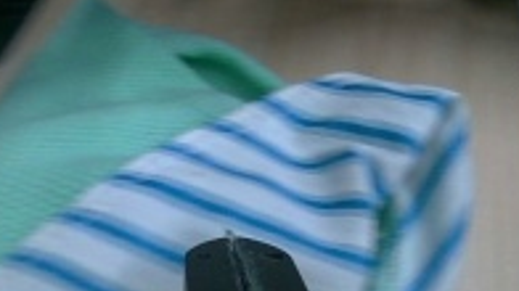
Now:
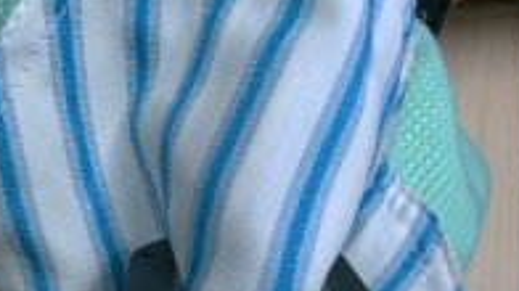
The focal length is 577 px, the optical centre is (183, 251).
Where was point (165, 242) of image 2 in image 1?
moved
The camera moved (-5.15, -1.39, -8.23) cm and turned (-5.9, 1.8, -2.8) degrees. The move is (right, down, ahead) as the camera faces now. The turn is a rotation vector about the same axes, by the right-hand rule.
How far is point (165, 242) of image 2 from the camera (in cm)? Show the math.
In image 1: it moved, so can't triangulate
Estimated depth ≈ 10.0 cm
